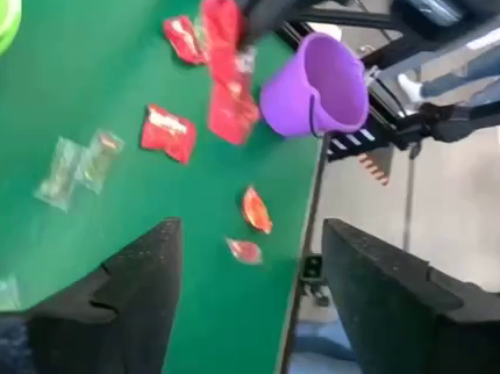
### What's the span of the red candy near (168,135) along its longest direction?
7.9 cm

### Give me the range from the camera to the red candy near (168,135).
53.0 cm

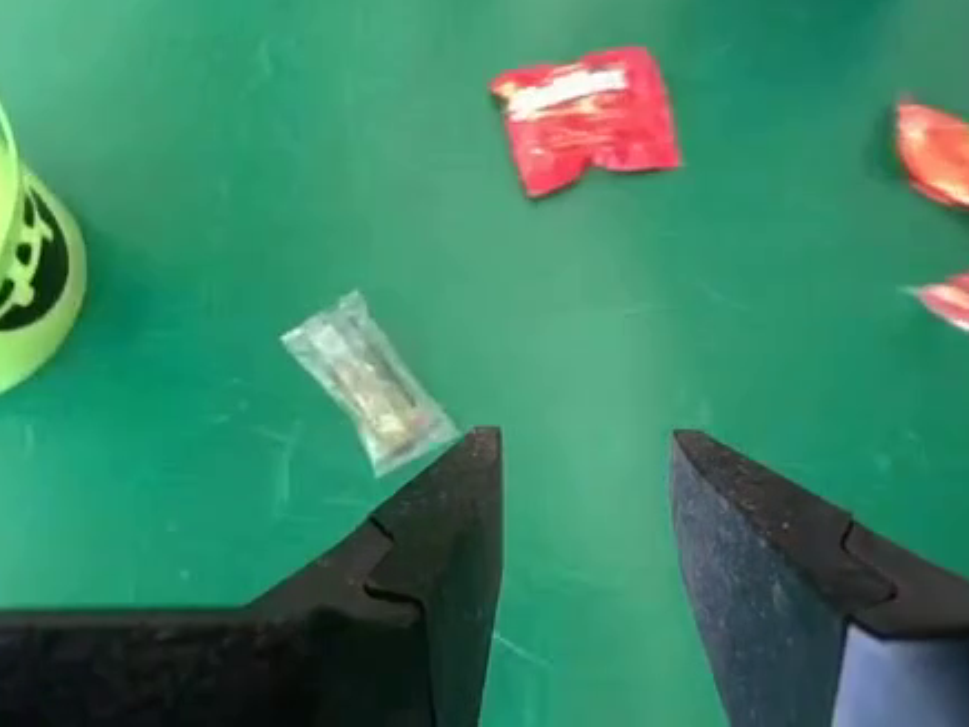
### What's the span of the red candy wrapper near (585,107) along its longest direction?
8.1 cm

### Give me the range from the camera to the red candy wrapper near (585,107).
34.0 cm

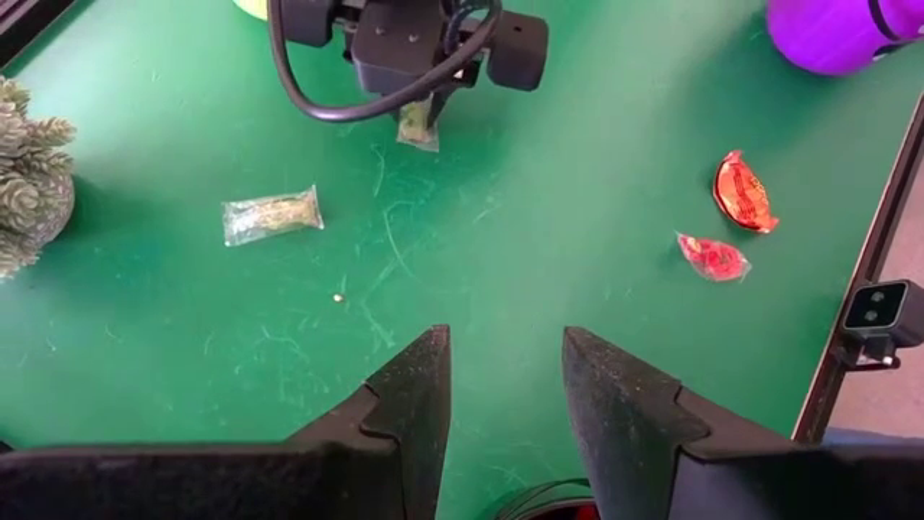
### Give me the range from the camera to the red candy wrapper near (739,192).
40.5 cm

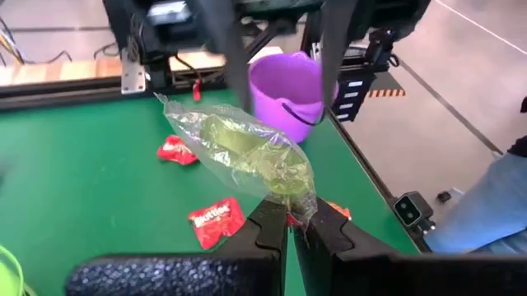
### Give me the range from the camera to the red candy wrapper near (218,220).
41.9 cm

